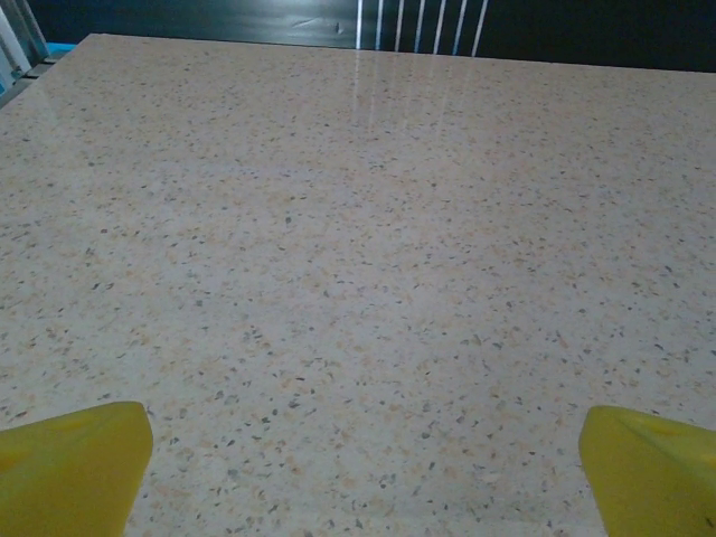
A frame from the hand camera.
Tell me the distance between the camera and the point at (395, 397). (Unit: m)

Approximately 0.179 m

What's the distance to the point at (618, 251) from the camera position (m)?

Approximately 0.244 m

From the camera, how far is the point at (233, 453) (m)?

Approximately 0.161 m

